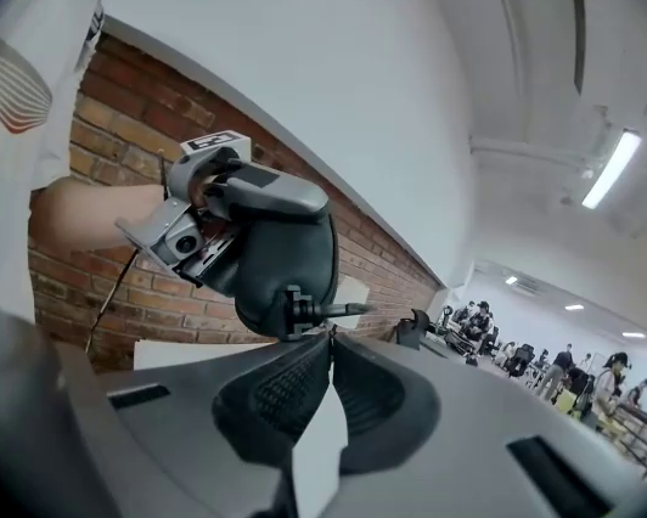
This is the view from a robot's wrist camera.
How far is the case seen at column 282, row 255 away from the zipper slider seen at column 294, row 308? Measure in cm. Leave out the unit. 3.4
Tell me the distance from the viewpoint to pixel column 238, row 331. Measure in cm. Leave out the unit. 67.2
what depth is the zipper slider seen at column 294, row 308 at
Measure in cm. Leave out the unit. 10.8
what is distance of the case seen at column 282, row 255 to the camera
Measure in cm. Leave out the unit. 11.8
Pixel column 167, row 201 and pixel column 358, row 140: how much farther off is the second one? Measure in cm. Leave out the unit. 38.6
